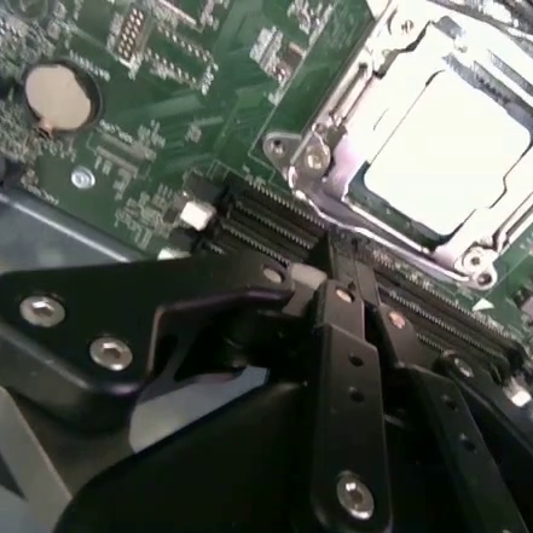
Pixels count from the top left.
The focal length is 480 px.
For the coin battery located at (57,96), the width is 2.3 cm.
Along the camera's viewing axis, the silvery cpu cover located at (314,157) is 15.7 cm out.
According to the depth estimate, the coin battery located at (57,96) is 14.8 cm from the camera.
